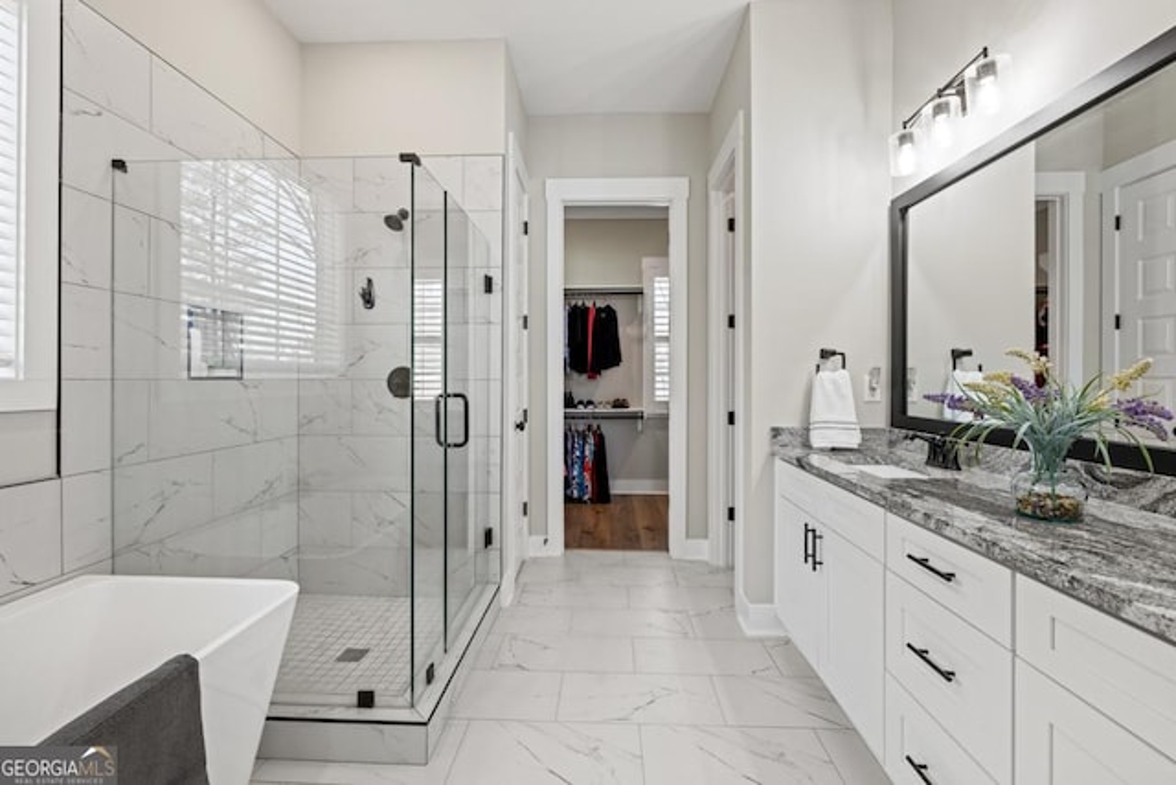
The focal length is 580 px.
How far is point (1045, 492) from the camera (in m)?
1.354
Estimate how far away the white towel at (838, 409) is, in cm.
251.2
